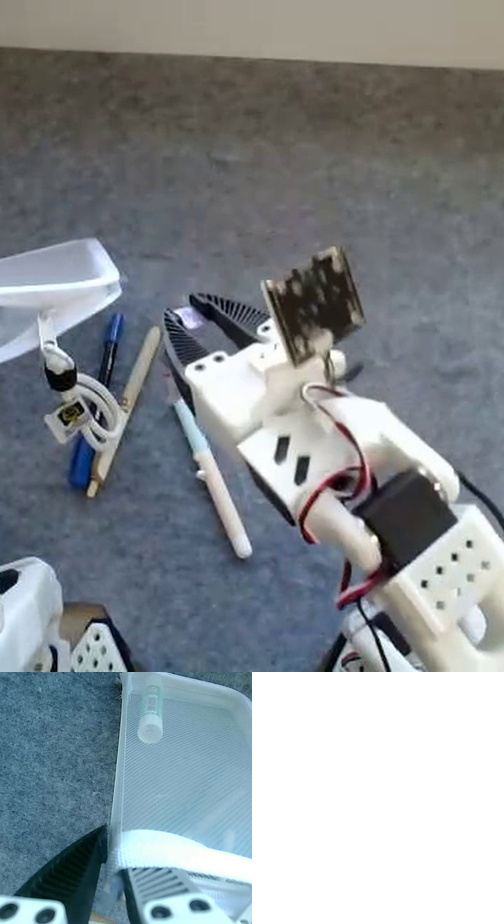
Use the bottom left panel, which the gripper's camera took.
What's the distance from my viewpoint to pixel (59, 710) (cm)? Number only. 24.5
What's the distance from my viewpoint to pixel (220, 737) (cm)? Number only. 22.8
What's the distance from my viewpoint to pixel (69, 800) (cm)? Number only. 25.9
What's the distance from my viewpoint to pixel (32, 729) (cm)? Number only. 24.6
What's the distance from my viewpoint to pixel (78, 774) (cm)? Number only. 25.5
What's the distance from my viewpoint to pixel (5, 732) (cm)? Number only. 24.5
